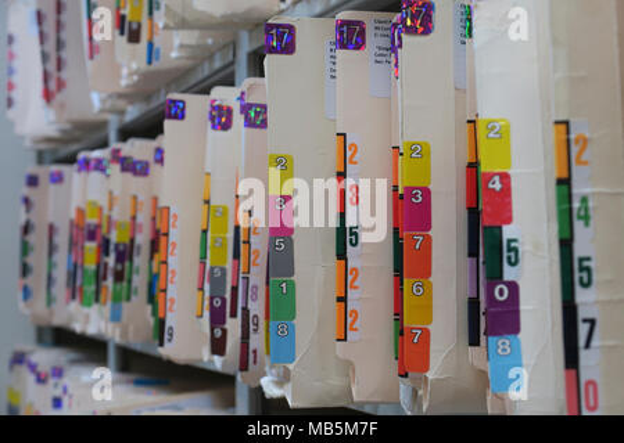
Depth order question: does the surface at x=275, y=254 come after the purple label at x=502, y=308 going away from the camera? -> yep
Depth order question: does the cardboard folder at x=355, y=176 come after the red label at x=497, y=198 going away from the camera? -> yep
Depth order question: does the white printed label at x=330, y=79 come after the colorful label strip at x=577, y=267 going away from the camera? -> yep
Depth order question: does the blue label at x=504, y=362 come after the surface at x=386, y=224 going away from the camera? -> nope
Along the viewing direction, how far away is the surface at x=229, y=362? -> 34.4in
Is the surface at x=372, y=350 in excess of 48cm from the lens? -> yep
